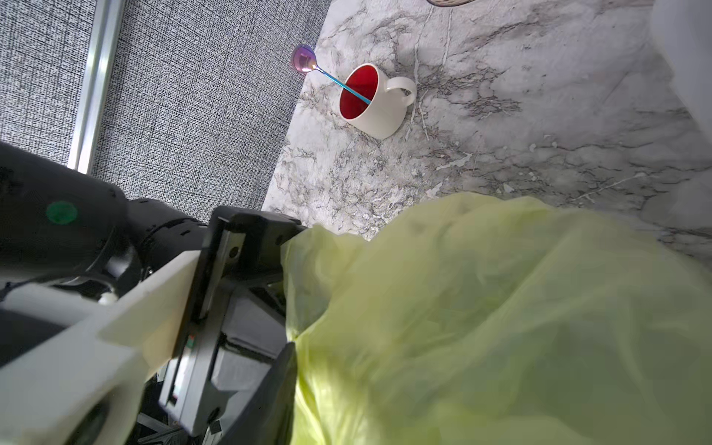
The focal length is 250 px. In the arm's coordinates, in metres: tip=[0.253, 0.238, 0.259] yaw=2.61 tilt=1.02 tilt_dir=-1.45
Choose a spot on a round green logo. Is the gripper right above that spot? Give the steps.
Round green logo: pixel (63, 212)
Where the gripper would land: (512, 318)
Gap right in the picture ~ -0.102 m
Gap up in the picture ~ 0.055 m
Picture right, in the arm's axes = (cos(yaw), sin(yaw)) = (cos(2.61), sin(2.61)) = (-0.862, 0.507)
Picture up, in the arm's axes = (-sin(yaw), cos(yaw)) = (-0.507, -0.862)
Move = gap right * picture right + gap up * picture up = -0.102 * (-0.862, 0.507) + 0.055 * (-0.507, -0.862) = (0.060, -0.099) m
Target = tip + move = (0.253, 0.238) + (0.060, -0.099) = (0.313, 0.139) m
Distance to move = sqrt(0.060**2 + (-0.099)**2) = 0.116 m
Lined up (within 0.02 m)? 0.116 >= 0.02, so no
